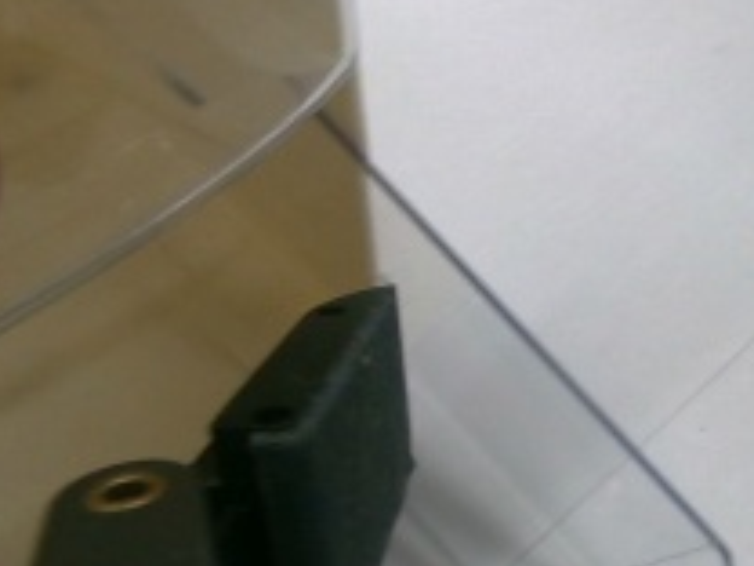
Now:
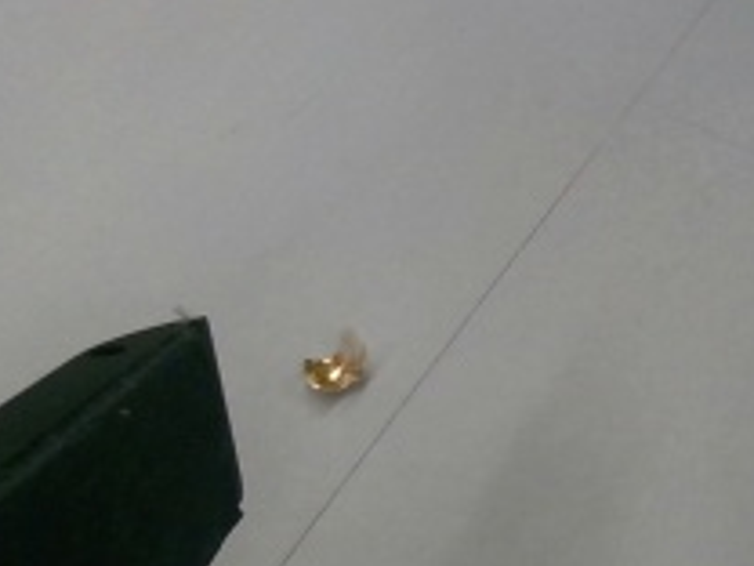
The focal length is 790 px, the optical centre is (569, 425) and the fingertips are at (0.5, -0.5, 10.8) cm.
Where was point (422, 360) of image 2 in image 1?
out of view
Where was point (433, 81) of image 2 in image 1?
out of view
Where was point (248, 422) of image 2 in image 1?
[732, 242]
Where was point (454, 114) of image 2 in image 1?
out of view
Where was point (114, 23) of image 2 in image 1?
out of view
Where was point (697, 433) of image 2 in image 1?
out of view
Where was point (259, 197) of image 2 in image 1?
[738, 99]
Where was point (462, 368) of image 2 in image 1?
out of view
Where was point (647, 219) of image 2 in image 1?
out of view
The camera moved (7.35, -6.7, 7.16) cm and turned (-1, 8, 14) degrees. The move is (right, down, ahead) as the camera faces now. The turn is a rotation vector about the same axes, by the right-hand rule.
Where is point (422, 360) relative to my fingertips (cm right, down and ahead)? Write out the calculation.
Same point in image 1: out of view, so can't triangulate
Depth by eye ≈ 19.1 cm
Right of the camera = (x - centre x) × depth / focal length = (422 - 569) × 19.1 / 790 = -3.6 cm
Down from the camera = (y - centre y) × depth / focal length = (360 - 425) × 19.1 / 790 = -1.6 cm
From the fingertips = (right, down, depth) - fingertips = (-3.6, -1.6, 19.1) - (0.5, -0.5, 10.8) = (-4.1, -1.1, 8.3) cm
Between the fingers? no
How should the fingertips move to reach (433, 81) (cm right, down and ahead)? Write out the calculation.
Same point in image 1: out of view, so can't triangulate
Depth by eye ≈ 23.9 cm
Right of the camera = (x - centre x) × depth / focal length = (433 - 569) × 23.9 / 790 = -4.1 cm
Down from the camera = (y - centre y) × depth / focal length = (81 - 425) × 23.9 / 790 = -10.4 cm
From the fingertips = (right, down, depth) - fingertips = (-4.1, -10.4, 23.9) - (0.5, -0.5, 10.8) = (-4.6, -9.9, 13.1) cm
Between the fingers? no
